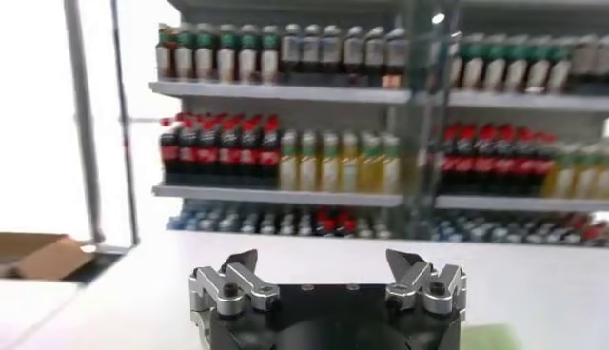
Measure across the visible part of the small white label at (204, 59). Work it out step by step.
True size ~ 10.2 cm
Edge pixels: (204, 48), (204, 79)
Size in the image = 79 - 48 = 31 px
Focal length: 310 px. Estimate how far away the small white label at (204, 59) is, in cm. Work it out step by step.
Distance from the camera = focal length * true size / size in the image = 310 * 10.2 / 31 = 102.0 cm
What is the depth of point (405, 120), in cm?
109.5
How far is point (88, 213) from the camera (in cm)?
183.5
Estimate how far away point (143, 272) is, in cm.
45.2
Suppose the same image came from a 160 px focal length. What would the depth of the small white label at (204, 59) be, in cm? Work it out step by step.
Distance from the camera = focal length * true size / size in the image = 160 * 10.2 / 31 = 52.6 cm
